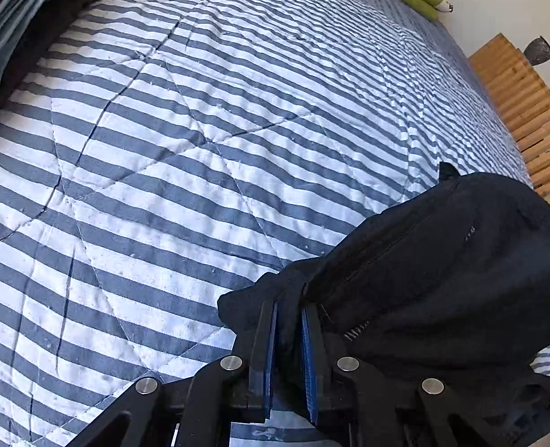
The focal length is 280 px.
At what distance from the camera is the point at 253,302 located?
137 mm

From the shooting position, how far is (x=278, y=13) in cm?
30.3

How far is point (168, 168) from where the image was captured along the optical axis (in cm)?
17.2

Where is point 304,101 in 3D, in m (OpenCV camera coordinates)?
(0.027, -0.116, 0.246)

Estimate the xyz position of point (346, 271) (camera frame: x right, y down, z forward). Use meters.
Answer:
(0.035, 0.023, 0.131)

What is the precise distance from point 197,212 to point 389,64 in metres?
0.40

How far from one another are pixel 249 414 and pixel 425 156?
33.3cm

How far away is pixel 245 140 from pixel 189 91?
2.55 inches

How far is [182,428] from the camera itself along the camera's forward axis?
4.9 centimetres

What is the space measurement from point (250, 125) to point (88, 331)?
183 millimetres

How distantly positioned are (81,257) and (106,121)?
3.87 inches

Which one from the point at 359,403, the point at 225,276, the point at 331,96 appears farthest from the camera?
the point at 331,96

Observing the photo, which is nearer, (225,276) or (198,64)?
(225,276)

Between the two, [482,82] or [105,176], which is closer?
[105,176]

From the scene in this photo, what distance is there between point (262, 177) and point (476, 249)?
6.20 inches

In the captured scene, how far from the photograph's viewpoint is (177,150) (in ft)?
0.59

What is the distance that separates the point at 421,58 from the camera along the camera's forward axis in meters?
0.47

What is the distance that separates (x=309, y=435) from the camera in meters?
0.14

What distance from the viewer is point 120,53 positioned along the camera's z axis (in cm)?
18.6

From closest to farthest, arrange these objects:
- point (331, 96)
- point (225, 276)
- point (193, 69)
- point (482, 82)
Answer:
point (225, 276)
point (193, 69)
point (331, 96)
point (482, 82)

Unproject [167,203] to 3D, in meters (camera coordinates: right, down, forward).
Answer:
(-0.067, -0.013, 0.164)

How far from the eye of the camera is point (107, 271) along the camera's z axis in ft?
0.45

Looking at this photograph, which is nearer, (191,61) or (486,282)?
(486,282)
